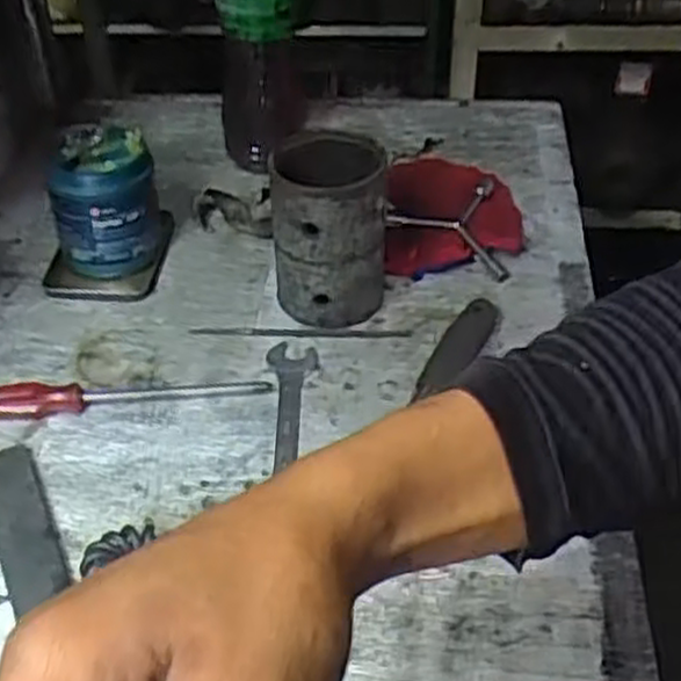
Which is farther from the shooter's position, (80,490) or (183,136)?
(183,136)

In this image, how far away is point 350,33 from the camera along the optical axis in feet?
5.681

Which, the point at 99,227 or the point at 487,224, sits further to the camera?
the point at 487,224

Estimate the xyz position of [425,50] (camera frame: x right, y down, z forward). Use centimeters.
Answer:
(16.2, -56.1, 177.7)

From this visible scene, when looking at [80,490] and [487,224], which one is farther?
[487,224]

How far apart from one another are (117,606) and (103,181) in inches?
22.91

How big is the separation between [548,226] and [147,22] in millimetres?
1164

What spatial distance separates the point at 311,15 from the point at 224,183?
0.918 m

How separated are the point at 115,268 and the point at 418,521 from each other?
583 mm

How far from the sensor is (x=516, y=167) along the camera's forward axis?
94.6 cm

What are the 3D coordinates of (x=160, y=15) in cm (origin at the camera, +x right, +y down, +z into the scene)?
(-34.6, -62.4, 172.6)

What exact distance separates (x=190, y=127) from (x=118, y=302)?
0.310 meters

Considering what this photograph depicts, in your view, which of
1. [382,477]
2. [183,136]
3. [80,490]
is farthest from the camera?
[183,136]

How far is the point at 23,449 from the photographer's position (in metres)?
0.646

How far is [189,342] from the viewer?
74.6 centimetres

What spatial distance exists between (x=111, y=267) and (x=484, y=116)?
0.466 metres

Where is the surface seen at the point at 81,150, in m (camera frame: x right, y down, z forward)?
(-0.232, -0.171, 0.799)

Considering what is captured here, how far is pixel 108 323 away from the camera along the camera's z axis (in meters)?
0.762

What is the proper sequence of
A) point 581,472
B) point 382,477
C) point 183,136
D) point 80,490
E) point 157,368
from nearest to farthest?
point 382,477
point 581,472
point 80,490
point 157,368
point 183,136

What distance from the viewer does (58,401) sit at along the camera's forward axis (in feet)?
2.203

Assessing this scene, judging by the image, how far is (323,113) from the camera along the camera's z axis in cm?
100.7

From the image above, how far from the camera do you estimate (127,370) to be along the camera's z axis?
0.719m

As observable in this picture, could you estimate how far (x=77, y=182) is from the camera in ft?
2.426
